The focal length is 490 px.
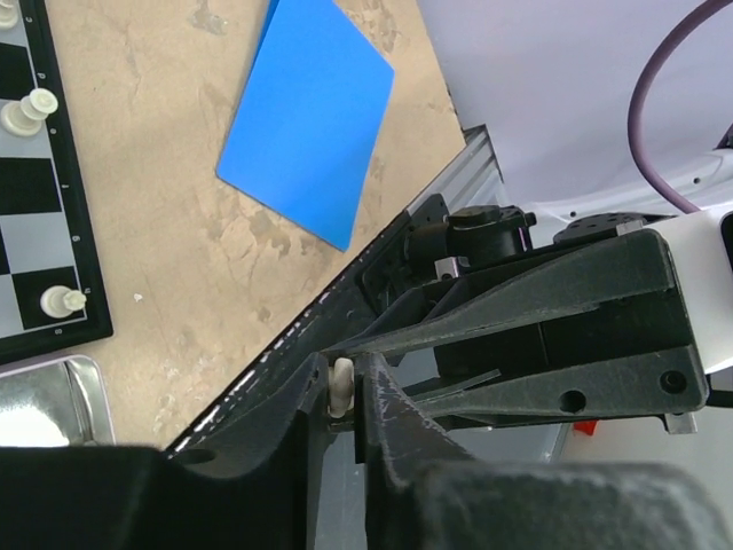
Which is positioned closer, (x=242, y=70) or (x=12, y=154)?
(x=12, y=154)

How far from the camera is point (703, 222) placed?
0.575 feet

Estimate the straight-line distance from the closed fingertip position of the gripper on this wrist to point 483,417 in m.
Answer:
0.057

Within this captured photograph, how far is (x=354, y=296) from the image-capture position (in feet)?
1.650

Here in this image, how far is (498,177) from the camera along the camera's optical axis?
2.577 feet

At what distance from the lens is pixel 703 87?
57.8 centimetres

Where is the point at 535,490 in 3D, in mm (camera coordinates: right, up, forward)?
(11, -14, 32)

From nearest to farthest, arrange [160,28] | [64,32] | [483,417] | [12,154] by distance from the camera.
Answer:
[483,417] < [12,154] < [64,32] < [160,28]

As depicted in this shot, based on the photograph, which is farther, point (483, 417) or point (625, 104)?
point (625, 104)

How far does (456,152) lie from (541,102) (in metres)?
0.138

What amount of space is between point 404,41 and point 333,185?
0.255 meters

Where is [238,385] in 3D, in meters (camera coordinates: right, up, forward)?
(-0.101, -0.088, 0.390)

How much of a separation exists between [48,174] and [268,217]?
0.575 feet

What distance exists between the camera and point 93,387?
288mm

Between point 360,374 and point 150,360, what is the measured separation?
0.253 m

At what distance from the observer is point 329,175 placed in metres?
0.485

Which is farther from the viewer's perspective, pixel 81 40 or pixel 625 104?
pixel 625 104

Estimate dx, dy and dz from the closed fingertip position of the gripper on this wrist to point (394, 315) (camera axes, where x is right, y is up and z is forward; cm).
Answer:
(1.7, 1.0, 5.2)

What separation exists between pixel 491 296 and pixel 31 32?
301 millimetres

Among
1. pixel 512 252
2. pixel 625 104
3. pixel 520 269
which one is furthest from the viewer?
pixel 625 104

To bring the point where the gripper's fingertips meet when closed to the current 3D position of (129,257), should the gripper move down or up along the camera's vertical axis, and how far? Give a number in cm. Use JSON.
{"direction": "up", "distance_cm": 3.8}

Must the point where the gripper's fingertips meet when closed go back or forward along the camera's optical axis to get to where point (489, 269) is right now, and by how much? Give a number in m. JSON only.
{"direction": "forward", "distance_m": 0.055}

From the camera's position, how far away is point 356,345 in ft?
0.523

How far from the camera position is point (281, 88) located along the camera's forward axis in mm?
443

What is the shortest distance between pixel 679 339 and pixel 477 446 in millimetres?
482

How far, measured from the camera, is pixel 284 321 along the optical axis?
1.425 feet

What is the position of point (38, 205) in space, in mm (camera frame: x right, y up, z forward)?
(-185, 39, 279)
